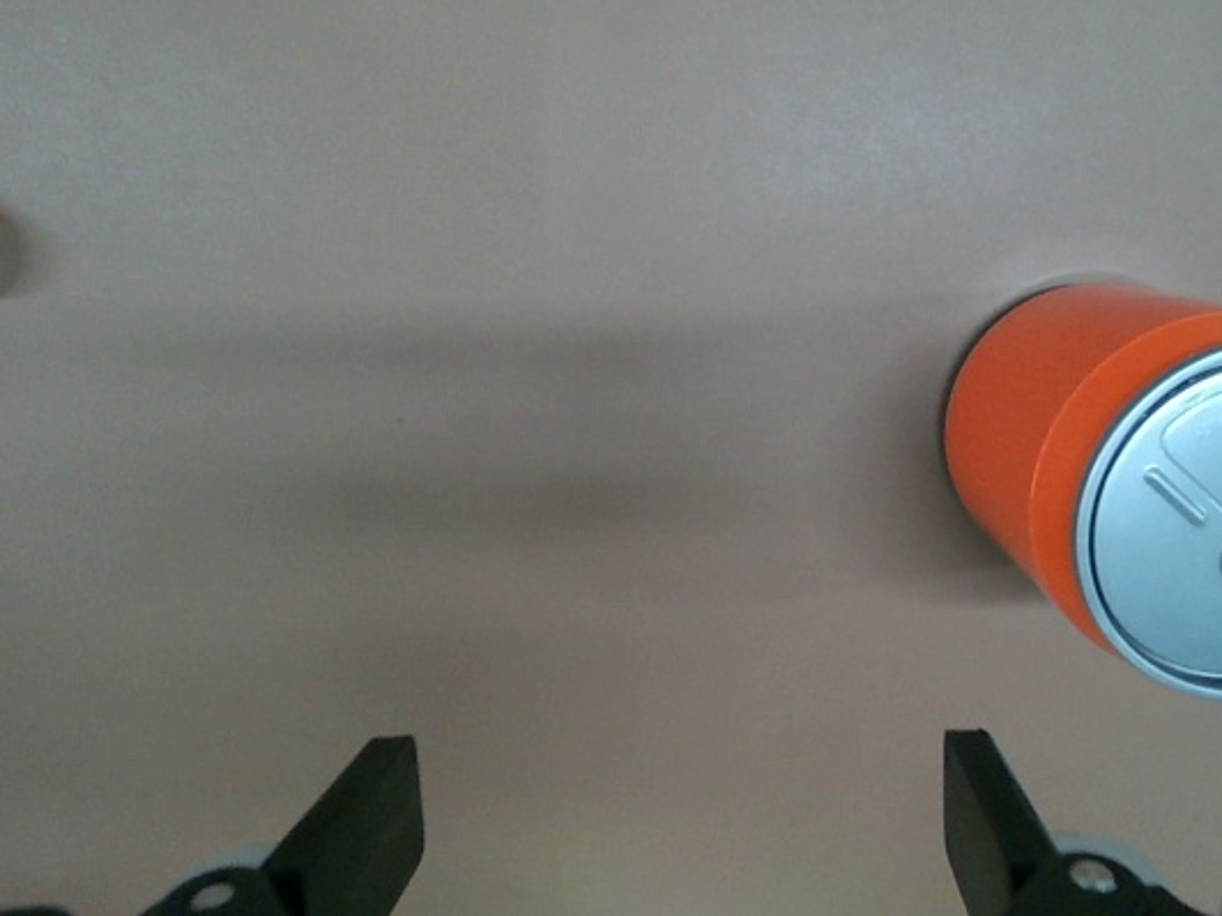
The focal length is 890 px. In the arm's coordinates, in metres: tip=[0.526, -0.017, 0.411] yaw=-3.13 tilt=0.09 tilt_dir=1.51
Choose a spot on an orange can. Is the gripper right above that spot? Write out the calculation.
Orange can: pixel (1213, 479)
Spot straight below the gripper: (722, 379)
Gap right in the picture ≈ 0.213 m
Gap up in the picture ≈ -0.013 m
Picture right, in the arm's axes = (cos(yaw), sin(yaw)) = (cos(-3.13), sin(-3.13)) = (-1.000, -0.012)
Picture up, in the arm's axes = (-sin(yaw), cos(yaw)) = (0.012, -1.000)
Move = gap right × picture right + gap up × picture up = 0.213 × (-1.000, -0.012) + (-0.013) × (0.012, -1.000) = (-0.213, 0.010) m
Target = tip + move = (0.526, -0.017) + (-0.213, 0.010) = (0.313, -0.007) m
Distance to move = √((-0.213)² + 0.010²) = 0.213 m
Lined up (within 0.02 m)? 0.213 ≥ 0.02, so no
